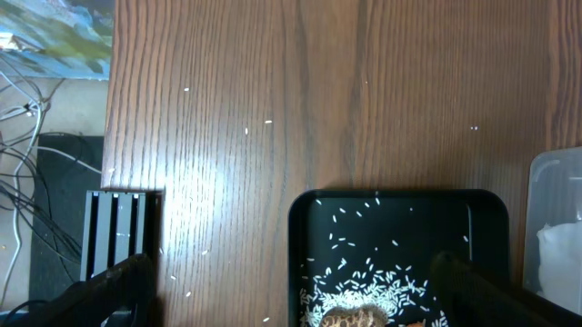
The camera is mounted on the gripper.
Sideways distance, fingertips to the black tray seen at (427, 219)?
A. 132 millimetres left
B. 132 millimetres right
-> B. 132 millimetres right
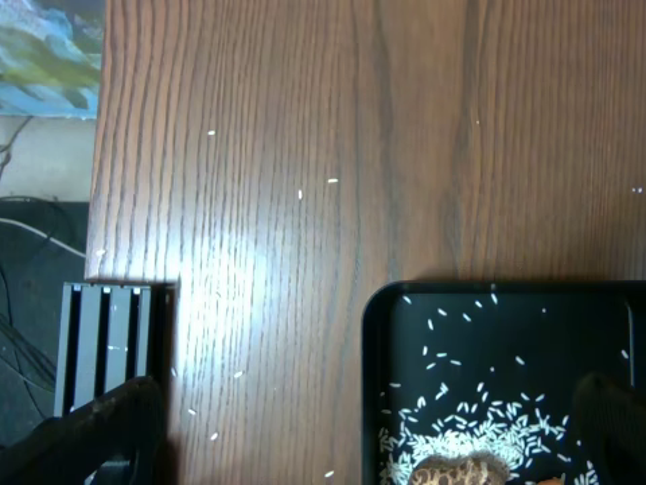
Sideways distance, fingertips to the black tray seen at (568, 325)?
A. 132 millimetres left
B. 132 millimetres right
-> B. 132 millimetres right
